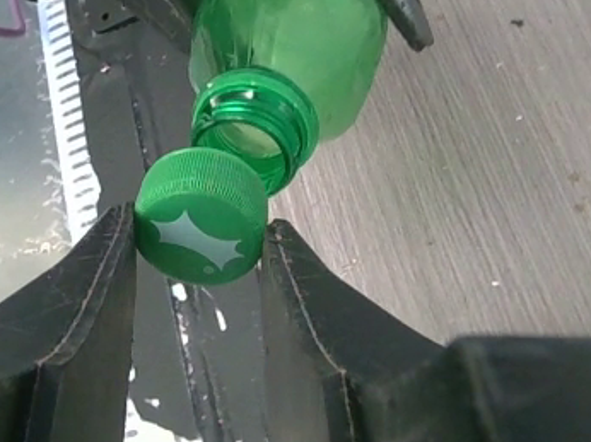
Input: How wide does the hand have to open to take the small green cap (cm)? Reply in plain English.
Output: My estimate is 2.7 centimetres.
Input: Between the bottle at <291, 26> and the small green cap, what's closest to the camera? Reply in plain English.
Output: Looks like the small green cap.
